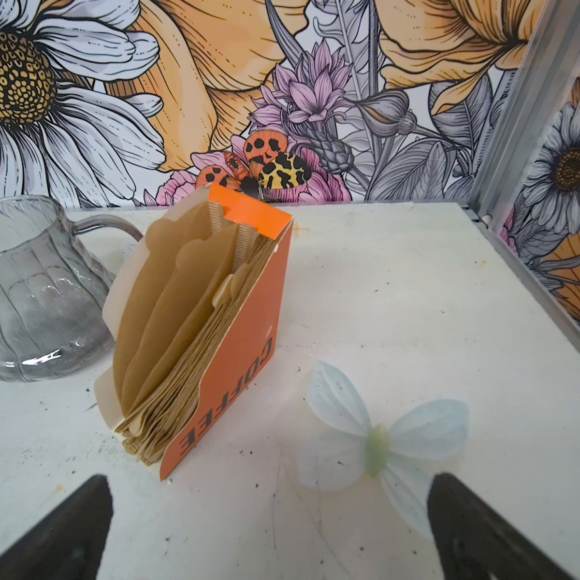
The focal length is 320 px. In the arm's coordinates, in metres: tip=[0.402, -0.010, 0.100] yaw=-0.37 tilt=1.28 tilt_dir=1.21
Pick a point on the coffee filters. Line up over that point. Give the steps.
Coffee filters: pixel (177, 322)
Spot straight below the gripper: (274, 568)
Gap right in the picture ≈ -0.046 m
Gap up in the picture ≈ 0.084 m
Picture right, in the arm's axes = (cos(yaw), sin(yaw)) = (cos(-0.37), sin(-0.37)) = (0.932, -0.362)
Picture up, in the arm's axes = (-sin(yaw), cos(yaw)) = (0.362, 0.932)
Move = gap right × picture right + gap up × picture up = -0.046 × (0.932, -0.362) + 0.084 × (0.362, 0.932) = (-0.012, 0.095) m
Goal = tip + move = (0.402, -0.010) + (-0.012, 0.095) = (0.390, 0.085) m
Distance to move = √((-0.012)² + 0.095²) = 0.096 m
Lined up to begin with (within 0.02 m)? 0.096 ≥ 0.02, so no
